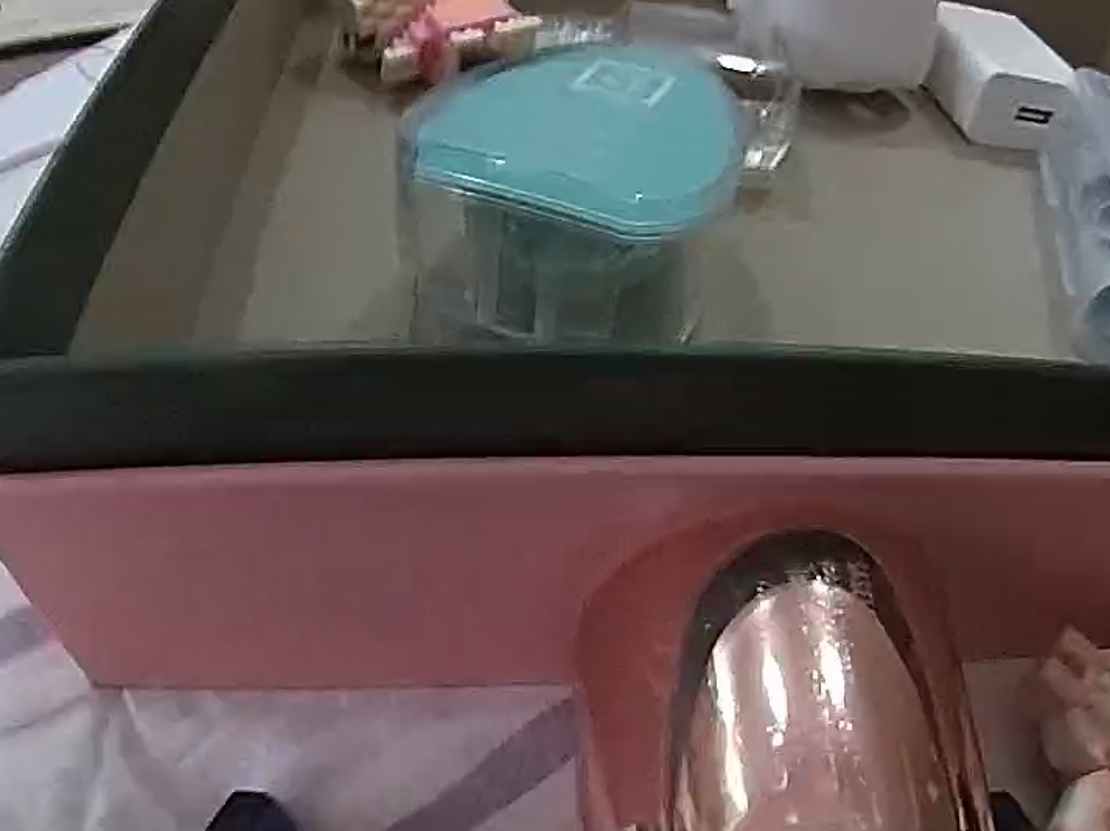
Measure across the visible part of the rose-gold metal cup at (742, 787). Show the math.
True span ≈ 4.2 cm
Edge pixels: (585, 792), (983, 781)
Span in pixels = sqrt((983 - 585)^2 + (792 - 781)^2) = 398 px
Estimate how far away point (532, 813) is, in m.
0.117
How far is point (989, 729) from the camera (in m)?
0.131
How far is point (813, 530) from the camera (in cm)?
10.3
